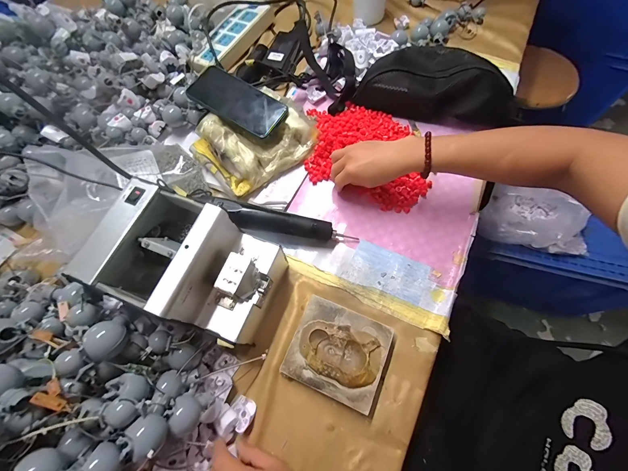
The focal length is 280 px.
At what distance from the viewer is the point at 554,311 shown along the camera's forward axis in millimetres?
1100

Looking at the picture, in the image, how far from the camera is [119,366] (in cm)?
28.5

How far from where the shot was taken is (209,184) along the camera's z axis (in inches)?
19.16

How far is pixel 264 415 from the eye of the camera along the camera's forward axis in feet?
1.147

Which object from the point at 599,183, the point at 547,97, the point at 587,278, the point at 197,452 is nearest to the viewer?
the point at 599,183

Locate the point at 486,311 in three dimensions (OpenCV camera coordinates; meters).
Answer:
(0.725, 0.319, 1.171)

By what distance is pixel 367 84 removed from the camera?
509 millimetres

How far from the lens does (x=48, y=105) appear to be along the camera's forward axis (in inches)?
20.16

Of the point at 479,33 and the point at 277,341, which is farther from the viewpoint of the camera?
the point at 479,33

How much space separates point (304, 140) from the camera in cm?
48.5

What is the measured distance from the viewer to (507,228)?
2.579 feet

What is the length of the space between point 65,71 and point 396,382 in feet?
2.811

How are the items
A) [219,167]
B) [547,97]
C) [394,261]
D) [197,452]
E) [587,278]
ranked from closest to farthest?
[197,452]
[394,261]
[219,167]
[587,278]
[547,97]

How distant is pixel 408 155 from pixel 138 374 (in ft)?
1.312

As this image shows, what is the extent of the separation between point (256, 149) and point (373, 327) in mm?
337

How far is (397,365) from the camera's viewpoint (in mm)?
365

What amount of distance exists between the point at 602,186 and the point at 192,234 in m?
0.425

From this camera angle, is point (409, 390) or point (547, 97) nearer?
point (409, 390)

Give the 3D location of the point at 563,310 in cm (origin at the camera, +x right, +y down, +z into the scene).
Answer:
(96.9, 29.0, 108.3)

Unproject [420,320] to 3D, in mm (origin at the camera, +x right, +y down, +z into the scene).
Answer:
(146, 117, 383)

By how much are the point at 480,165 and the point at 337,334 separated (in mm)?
277

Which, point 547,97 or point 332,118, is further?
point 547,97

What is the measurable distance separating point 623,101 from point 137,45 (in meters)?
2.656
